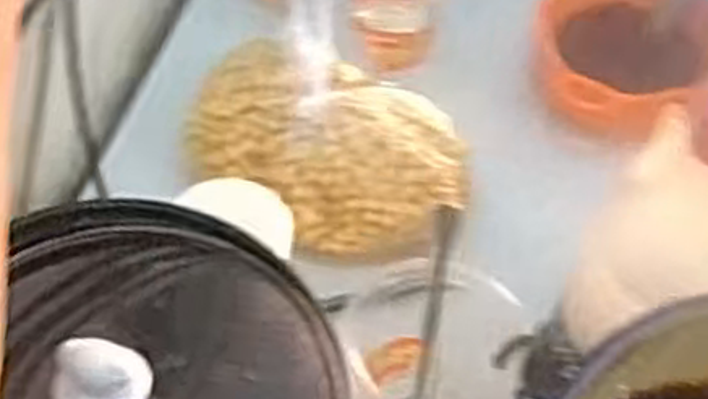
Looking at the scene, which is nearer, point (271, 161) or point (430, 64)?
point (271, 161)

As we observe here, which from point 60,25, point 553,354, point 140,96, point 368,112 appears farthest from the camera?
point 140,96

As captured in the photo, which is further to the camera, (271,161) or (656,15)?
(656,15)

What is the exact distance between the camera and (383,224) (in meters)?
0.742

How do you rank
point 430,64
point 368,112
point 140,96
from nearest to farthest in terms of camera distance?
point 368,112 < point 140,96 < point 430,64

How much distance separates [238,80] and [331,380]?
0.858 ft

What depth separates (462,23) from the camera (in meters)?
0.950

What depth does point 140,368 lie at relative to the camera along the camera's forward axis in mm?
543

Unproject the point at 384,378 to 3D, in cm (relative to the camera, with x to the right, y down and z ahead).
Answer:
(1.7, 10.0, 66.7)

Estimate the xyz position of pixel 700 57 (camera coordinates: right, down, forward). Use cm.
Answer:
(23.8, -9.8, 85.8)

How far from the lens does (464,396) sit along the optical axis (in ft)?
2.235

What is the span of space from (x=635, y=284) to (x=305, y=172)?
0.224 metres

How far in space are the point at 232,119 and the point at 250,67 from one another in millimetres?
39

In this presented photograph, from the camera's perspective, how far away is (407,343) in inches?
26.35

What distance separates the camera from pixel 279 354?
0.605m

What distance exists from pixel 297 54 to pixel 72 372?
0.296 meters

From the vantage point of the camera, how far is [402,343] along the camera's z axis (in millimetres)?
669

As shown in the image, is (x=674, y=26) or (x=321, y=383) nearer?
(x=321, y=383)

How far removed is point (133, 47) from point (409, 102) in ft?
0.730

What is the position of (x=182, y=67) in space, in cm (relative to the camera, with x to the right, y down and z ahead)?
(-12.4, -9.6, 85.3)

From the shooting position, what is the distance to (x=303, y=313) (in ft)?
1.980

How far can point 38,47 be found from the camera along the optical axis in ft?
2.155

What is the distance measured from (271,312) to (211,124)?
197 mm
